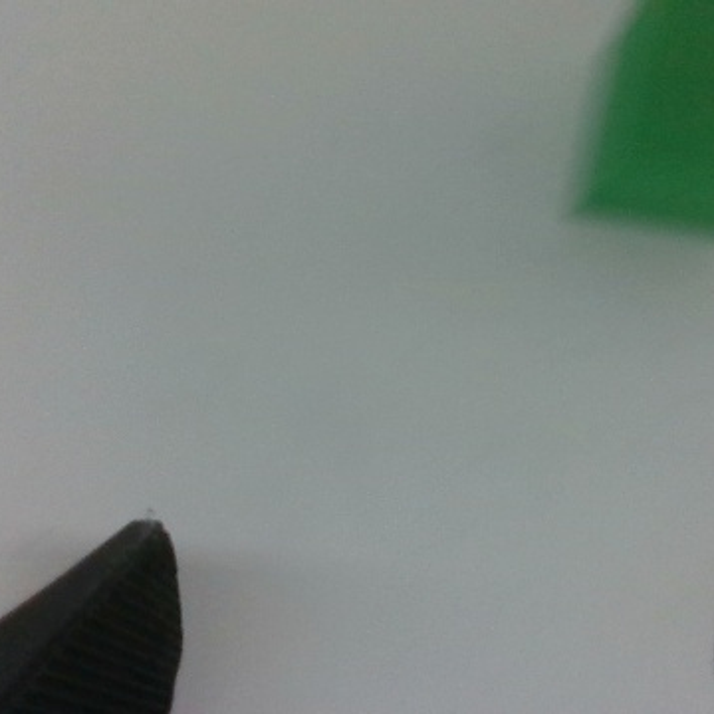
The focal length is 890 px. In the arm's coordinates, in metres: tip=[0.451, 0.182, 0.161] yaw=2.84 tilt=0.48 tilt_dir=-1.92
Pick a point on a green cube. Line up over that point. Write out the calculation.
Green cube: at (709, 110)
Where the gripper would land: (406, 531)
Gap right in the picture ≈ 0.073 m
Gap up in the picture ≈ 0.106 m
Picture right, in the arm's axes = (cos(yaw), sin(yaw)) = (cos(2.84), sin(2.84)) = (-0.955, 0.297)
Picture up, in the arm's axes = (-sin(yaw), cos(yaw)) = (-0.297, -0.955)
Move = gap right × picture right + gap up × picture up = 0.073 × (-0.955, 0.297) + 0.106 × (-0.297, -0.955) = (-0.101, -0.080) m
Goal = tip + move = (0.451, 0.182) + (-0.101, -0.080) = (0.350, 0.102) m
Distance to move = √((-0.101)² + (-0.080)²) = 0.129 m
Lined up before moving (within 0.02 m)? 0.129 ≥ 0.02, so no
